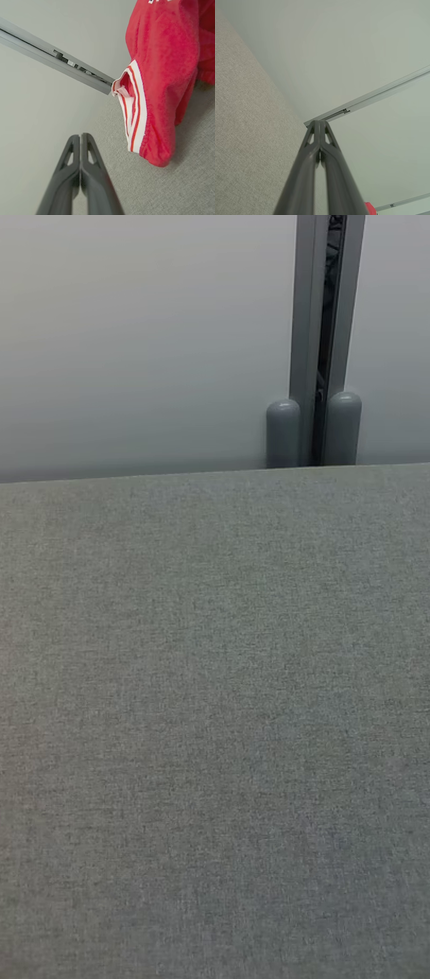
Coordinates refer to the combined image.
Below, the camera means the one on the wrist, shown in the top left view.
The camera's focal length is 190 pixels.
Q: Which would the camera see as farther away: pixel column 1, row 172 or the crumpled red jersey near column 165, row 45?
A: Pixel column 1, row 172.
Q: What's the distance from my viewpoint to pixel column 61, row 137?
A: Approx. 79.7 cm.
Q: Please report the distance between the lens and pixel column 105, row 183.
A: Approx. 6.9 cm.
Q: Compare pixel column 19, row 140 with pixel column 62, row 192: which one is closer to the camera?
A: Pixel column 62, row 192.
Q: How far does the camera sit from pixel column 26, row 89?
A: Approx. 68.9 cm.
